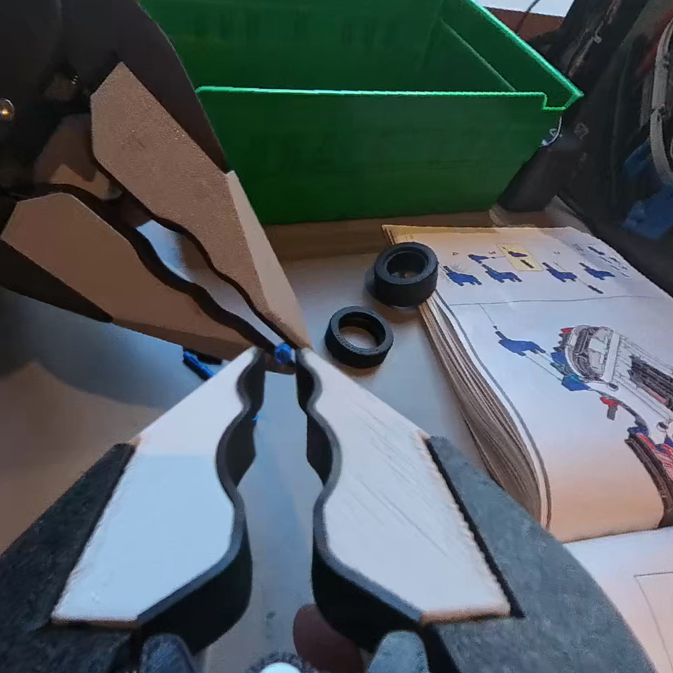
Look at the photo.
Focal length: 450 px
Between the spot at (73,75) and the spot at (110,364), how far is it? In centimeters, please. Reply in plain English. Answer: From the spot at (110,364) to the spot at (73,75) it is 16.0 cm.
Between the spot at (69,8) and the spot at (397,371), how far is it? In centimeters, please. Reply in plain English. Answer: From the spot at (397,371) to the spot at (69,8) it is 23.6 cm.
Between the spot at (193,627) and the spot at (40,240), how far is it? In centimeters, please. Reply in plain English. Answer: From the spot at (40,240) to the spot at (193,627) it is 12.8 cm.
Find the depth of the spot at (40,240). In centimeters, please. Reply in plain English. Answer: In camera coordinates, the spot at (40,240) has a depth of 13.7 cm.
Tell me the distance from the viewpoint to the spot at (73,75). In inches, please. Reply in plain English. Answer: The range from the camera to the spot at (73,75) is 5.4 in.
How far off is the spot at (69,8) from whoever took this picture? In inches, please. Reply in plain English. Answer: The spot at (69,8) sits 5.2 in from the camera.
